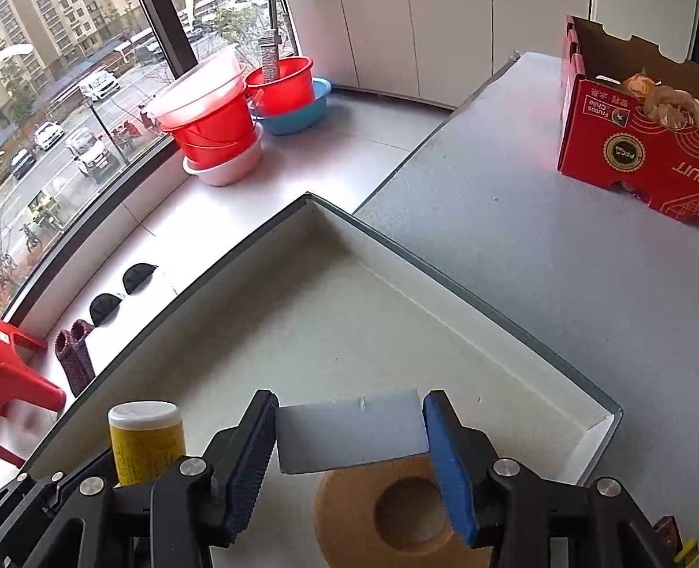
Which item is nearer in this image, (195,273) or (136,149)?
(195,273)

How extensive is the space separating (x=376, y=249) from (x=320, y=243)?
0.049 metres

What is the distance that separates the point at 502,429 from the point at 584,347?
0.069 metres

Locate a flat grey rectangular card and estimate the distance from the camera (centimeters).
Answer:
[350, 435], 10.7 centimeters

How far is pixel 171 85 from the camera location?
101.6 centimetres

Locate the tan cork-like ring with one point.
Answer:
(402, 531)

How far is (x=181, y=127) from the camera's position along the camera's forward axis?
3.289ft

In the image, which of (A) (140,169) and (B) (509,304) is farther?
(A) (140,169)

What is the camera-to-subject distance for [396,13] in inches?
37.68

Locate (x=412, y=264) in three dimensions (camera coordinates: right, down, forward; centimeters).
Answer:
(3.1, -1.0, 17.4)

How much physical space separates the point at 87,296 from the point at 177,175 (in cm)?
59.9

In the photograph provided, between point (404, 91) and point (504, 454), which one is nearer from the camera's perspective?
point (504, 454)

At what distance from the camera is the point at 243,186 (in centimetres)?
120.6

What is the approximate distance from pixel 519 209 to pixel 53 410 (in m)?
1.305

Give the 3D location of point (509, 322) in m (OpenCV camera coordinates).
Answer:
(0.070, 0.016, 0.145)

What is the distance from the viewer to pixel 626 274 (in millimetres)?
183

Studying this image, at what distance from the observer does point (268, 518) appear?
0.139 metres

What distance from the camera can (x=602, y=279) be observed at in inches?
7.28

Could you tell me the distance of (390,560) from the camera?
109mm
